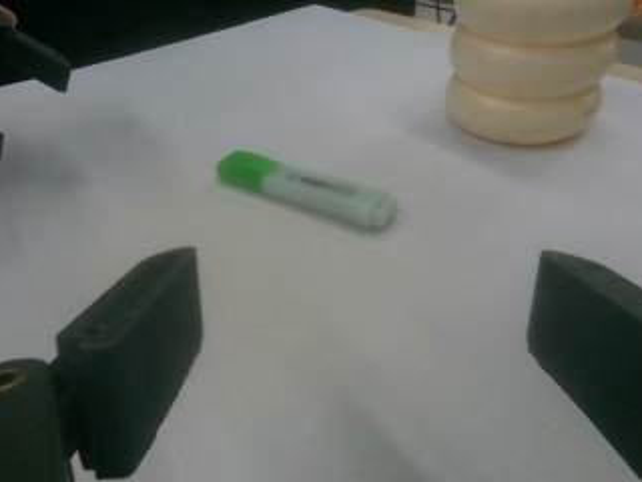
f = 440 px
(1) What is the direct line distance between point x=277, y=262 and point x=281, y=312? (Unit: inches)
Solution: 1.3
(2) What is the direct line distance between point x=229, y=199 and point x=576, y=430? (Unit: inches)
Solution: 8.3
(3) What is the direct line distance between point x=432, y=169 and point x=201, y=33? (Unit: inches)
Solution: 18.8
(4) Please tell me whether point x=432, y=169 or point x=576, y=430 is farther from the camera.
Solution: point x=432, y=169
(5) how much behind point x=326, y=59 is point x=201, y=33
(Unit: inches)
Solution: 6.9
(6) Looking at this photo, what's the depth of point x=229, y=199? (Unit: inches)
Solution: 10.7
(7) In this picture, how far from the camera is point x=281, y=312? (Unit: inches)
Solution: 8.0
